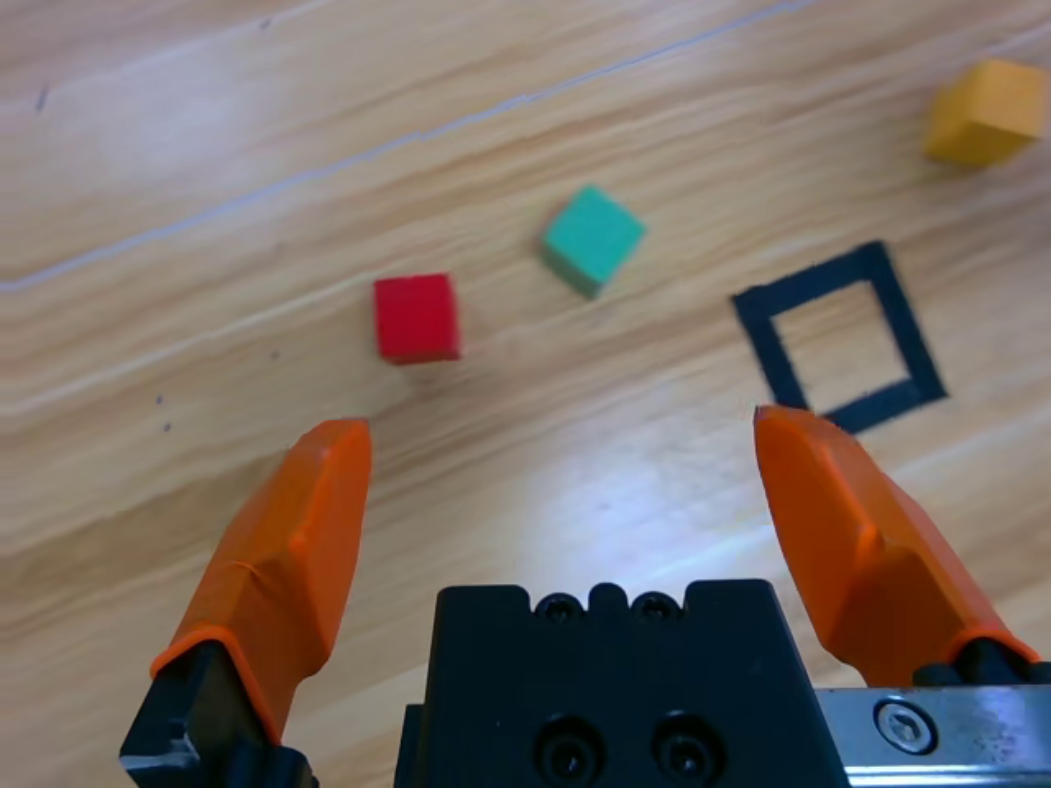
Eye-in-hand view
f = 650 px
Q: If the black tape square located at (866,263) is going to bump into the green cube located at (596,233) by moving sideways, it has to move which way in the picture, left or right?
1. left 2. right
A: 1. left
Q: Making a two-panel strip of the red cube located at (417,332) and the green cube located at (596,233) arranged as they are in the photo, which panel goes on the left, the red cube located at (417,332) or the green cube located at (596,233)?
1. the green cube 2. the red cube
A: 2. the red cube
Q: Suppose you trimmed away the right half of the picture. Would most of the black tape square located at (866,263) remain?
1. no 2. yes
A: 1. no
